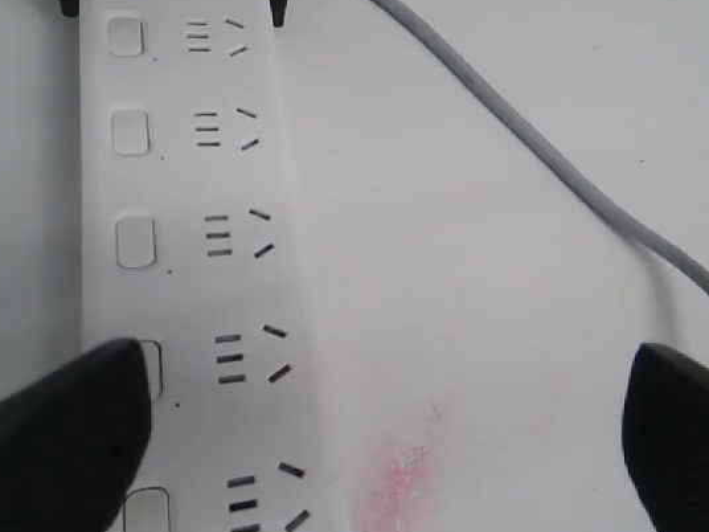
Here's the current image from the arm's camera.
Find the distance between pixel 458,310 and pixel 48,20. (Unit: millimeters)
206 mm
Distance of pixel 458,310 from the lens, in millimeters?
261 mm
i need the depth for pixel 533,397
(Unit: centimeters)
25.3 cm
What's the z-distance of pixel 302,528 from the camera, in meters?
0.189 m
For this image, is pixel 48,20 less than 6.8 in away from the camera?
no
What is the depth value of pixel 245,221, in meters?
0.221 m
